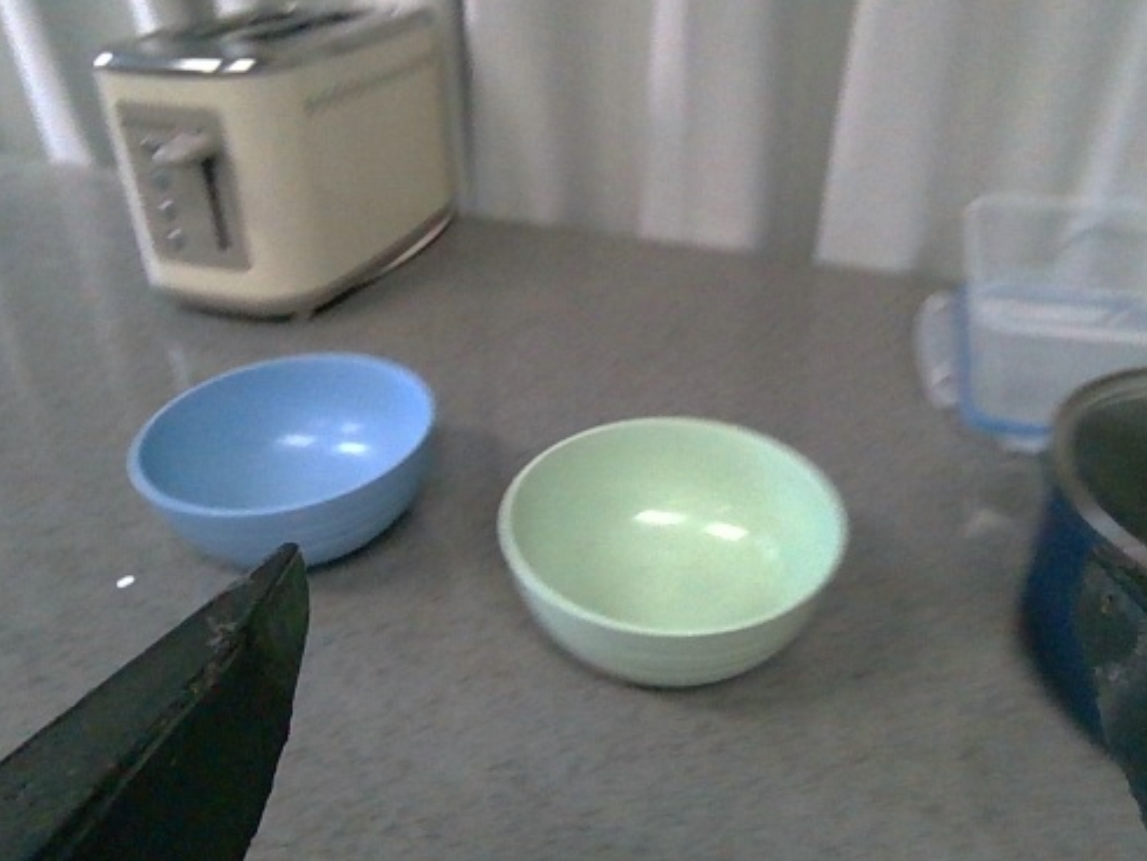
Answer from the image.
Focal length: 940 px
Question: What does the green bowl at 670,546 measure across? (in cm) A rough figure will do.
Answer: 13 cm.

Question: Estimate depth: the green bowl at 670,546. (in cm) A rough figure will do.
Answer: 42 cm.

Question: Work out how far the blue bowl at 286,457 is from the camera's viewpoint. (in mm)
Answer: 484 mm.

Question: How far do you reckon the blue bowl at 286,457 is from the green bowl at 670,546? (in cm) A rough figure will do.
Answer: 21 cm.

